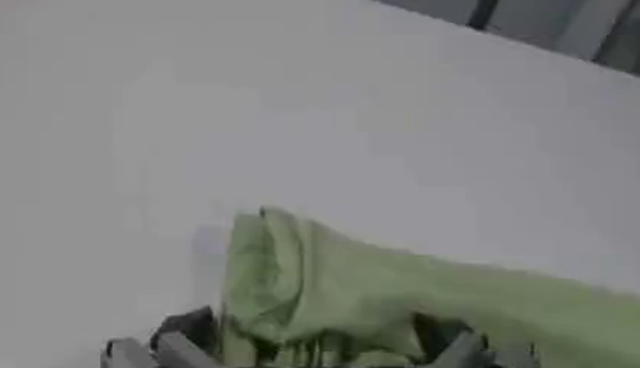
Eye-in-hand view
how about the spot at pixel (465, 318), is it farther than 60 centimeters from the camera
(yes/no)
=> No
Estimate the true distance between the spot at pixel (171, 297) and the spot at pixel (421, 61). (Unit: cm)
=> Roughly 37.4 centimeters in a straight line.
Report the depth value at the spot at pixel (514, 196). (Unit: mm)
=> 368 millimeters, roughly.
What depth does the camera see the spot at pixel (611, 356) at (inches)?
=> Looks like 10.3 inches.
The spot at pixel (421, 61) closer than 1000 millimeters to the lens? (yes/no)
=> Yes
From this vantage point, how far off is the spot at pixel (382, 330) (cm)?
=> I'd say 23.5 centimeters.
